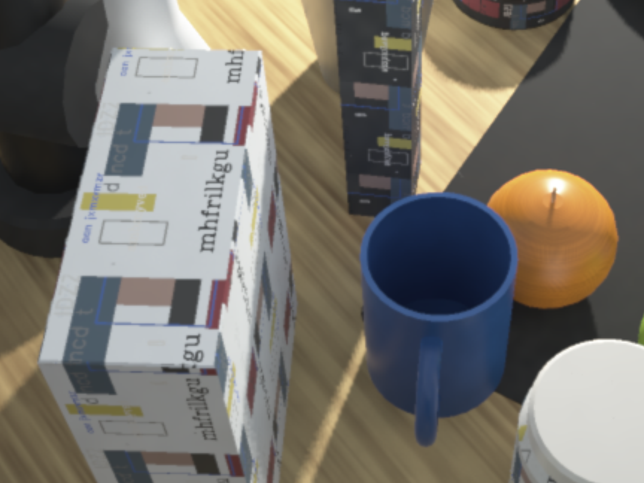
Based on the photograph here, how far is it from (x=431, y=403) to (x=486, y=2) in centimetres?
31.4

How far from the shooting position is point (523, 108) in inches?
29.19

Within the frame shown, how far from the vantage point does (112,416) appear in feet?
1.51

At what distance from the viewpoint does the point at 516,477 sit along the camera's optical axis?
0.53 m

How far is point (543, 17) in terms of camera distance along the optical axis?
2.528ft

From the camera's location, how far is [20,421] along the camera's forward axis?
640 mm

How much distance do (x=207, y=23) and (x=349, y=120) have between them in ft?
0.67

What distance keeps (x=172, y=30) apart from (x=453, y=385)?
215 mm

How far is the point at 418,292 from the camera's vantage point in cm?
65.5

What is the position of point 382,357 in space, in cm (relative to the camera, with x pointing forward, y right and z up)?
(59.9, 2.9, -5.6)

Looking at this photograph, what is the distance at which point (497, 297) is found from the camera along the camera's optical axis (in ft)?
1.81

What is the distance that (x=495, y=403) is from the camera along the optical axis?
629 millimetres

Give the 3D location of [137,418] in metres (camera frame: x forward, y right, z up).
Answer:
(0.461, -0.068, -0.066)

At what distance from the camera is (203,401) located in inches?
17.58

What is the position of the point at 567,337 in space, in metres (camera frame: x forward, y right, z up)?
(0.647, 0.130, -0.051)
